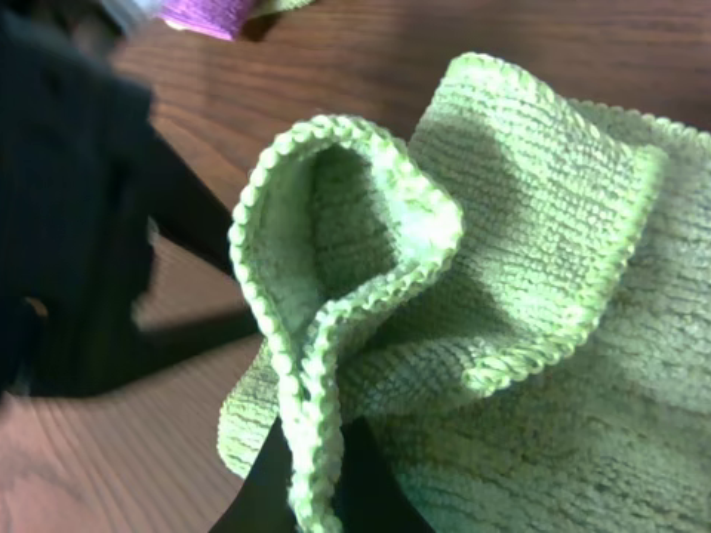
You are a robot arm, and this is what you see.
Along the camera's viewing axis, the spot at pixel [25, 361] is 9 centimeters out.
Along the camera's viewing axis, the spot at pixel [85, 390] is 10 centimeters out.
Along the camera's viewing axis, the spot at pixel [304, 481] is 6 centimeters out.
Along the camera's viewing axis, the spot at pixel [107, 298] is 10 centimeters out.
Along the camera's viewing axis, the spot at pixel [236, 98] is 27 centimeters out.
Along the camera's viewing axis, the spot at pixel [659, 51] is 16 centimeters out.
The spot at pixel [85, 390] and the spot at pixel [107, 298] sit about 2 centimeters from each other.
